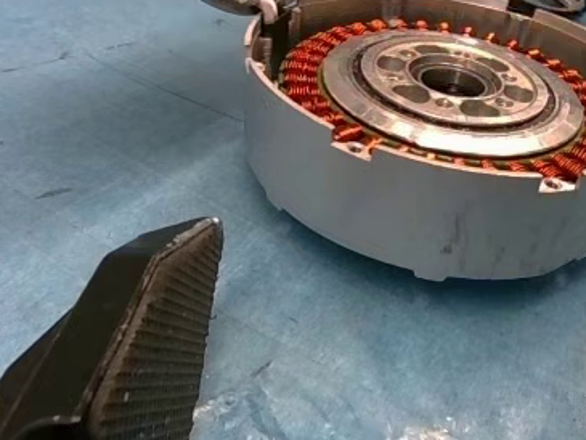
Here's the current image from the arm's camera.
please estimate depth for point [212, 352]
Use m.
0.110 metres

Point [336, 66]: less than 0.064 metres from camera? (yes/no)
no

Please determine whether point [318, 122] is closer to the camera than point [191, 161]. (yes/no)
yes

